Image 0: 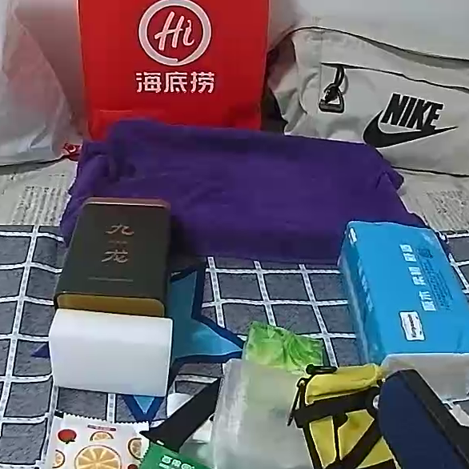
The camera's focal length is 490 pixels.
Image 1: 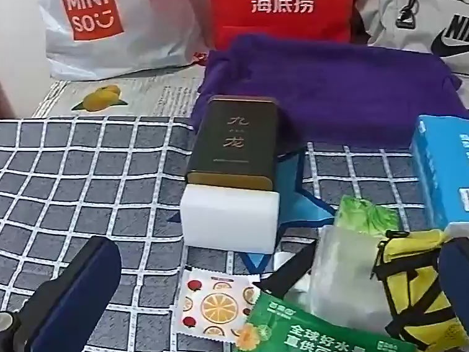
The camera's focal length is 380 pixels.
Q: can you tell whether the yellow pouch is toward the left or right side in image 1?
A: Right
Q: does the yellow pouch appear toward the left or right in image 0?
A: Right
